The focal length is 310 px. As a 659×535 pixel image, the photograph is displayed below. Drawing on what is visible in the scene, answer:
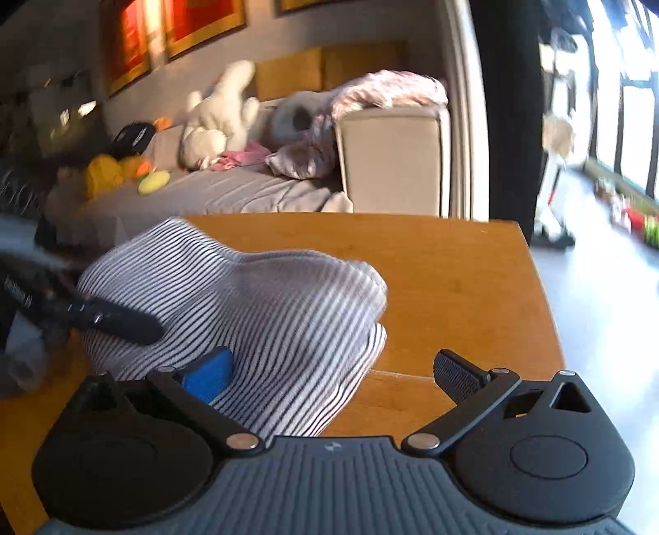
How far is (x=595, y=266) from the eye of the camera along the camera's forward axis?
1.114m

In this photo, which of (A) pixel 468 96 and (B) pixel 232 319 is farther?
(A) pixel 468 96

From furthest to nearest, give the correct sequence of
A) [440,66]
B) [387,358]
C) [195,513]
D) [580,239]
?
[580,239], [440,66], [387,358], [195,513]

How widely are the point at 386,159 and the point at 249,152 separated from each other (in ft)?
2.627

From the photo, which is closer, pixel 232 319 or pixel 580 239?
pixel 232 319

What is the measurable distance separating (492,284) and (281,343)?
0.666 feet

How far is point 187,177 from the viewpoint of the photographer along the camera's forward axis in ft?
3.913

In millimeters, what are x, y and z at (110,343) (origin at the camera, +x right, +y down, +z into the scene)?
(-125, 36, 136)

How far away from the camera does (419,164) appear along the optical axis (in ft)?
1.979

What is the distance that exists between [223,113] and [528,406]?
1505 mm

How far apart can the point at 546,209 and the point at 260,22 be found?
1.790 m

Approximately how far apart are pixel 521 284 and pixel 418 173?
0.440 m

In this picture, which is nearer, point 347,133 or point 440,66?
point 347,133

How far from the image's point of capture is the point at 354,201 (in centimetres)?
71.4

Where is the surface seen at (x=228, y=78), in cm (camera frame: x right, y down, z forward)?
(-51.1, -98.8, 120.6)

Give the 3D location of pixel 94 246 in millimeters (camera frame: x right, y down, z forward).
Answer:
(-1336, -184, 1327)

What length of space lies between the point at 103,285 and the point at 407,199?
62.0cm

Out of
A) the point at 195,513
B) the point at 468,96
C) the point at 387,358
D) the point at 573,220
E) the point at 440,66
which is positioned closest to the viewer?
the point at 195,513

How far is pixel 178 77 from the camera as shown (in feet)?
4.941

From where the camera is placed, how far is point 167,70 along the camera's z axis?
4.917ft

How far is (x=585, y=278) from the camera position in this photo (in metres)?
1.053

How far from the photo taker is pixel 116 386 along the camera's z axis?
0.224 feet

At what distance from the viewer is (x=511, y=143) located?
878mm
